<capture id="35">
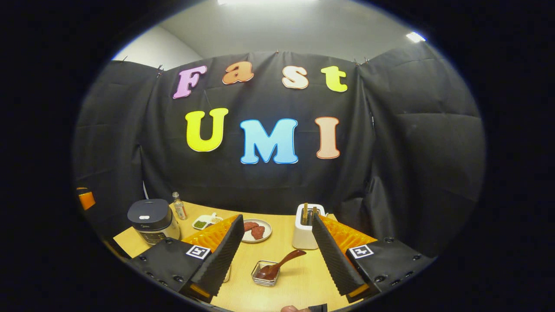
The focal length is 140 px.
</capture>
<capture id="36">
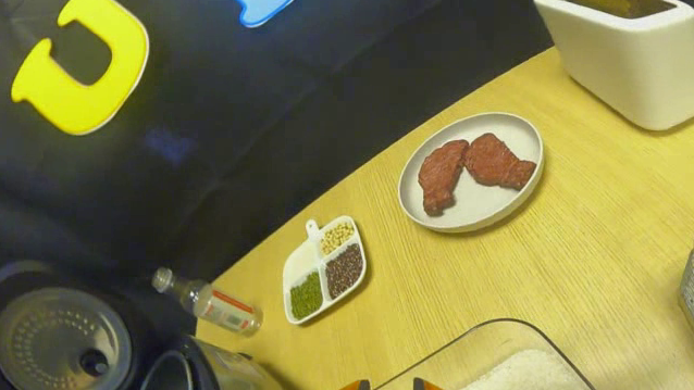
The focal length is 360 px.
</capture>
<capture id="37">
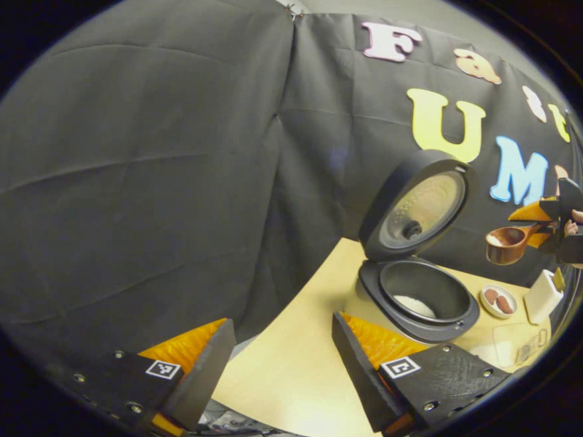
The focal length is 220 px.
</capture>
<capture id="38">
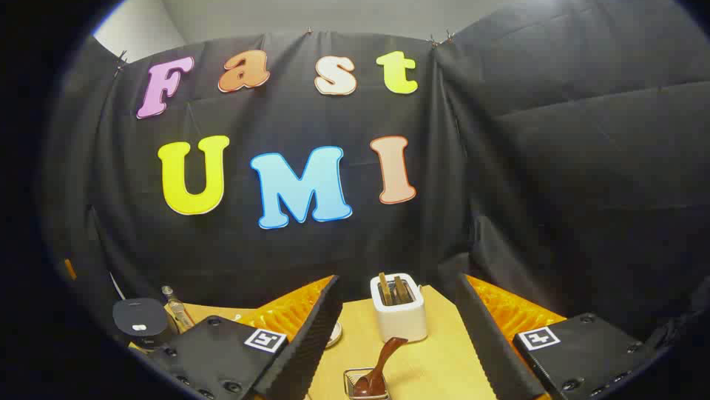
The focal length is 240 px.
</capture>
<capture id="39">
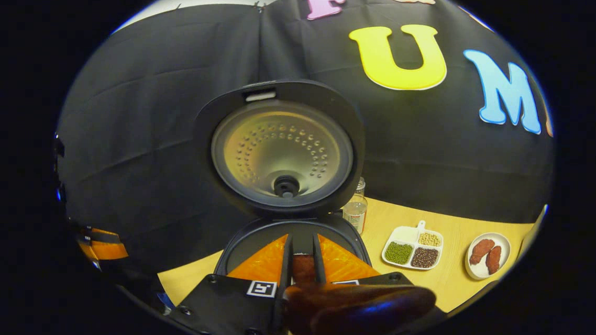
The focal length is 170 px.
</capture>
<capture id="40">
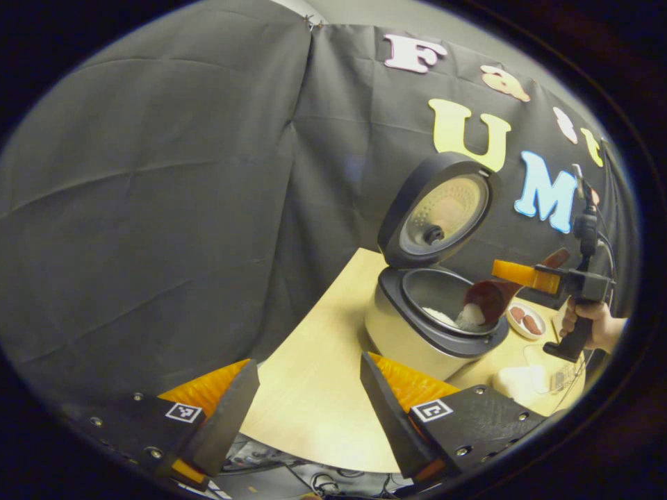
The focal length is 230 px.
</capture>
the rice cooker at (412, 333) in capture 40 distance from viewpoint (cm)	30
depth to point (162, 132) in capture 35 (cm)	83
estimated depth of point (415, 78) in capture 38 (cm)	101
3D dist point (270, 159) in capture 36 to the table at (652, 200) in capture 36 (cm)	64
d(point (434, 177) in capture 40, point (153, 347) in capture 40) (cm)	85
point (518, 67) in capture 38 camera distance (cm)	62
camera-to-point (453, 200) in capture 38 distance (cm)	101
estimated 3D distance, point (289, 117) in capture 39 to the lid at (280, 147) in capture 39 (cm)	5
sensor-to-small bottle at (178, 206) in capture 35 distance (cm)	61
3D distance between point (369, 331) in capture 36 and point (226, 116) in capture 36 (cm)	50
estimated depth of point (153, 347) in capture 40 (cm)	46
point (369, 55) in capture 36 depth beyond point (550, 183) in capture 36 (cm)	25
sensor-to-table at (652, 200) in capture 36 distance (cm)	25
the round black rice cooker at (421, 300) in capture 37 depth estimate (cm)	41
